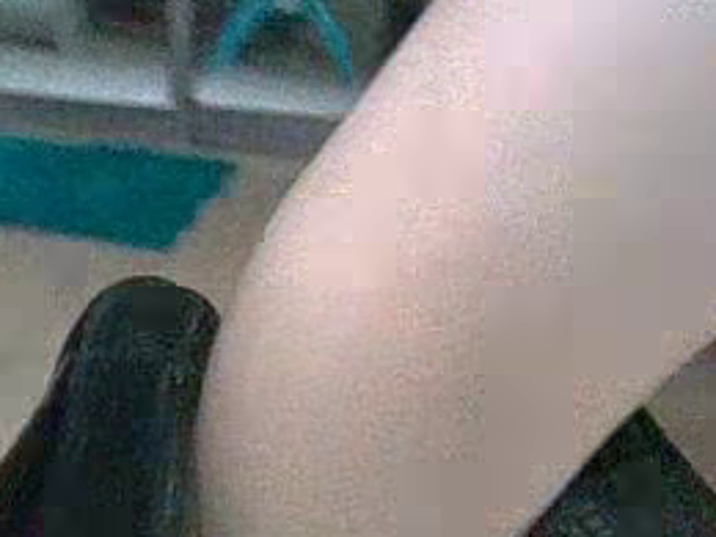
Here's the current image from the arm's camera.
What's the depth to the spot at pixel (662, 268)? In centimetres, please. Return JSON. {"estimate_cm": 6.0}
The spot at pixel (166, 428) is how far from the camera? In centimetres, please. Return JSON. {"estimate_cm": 6.5}
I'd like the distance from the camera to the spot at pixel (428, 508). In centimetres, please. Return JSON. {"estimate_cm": 6.5}
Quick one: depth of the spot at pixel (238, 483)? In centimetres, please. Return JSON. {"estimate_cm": 6.7}
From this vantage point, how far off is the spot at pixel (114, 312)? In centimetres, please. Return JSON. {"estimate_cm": 7.5}
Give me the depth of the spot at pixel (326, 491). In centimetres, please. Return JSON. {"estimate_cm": 6.5}
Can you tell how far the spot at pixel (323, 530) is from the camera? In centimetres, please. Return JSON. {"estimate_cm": 6.6}
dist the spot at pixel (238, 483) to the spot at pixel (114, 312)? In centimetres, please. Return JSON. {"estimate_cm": 1.6}
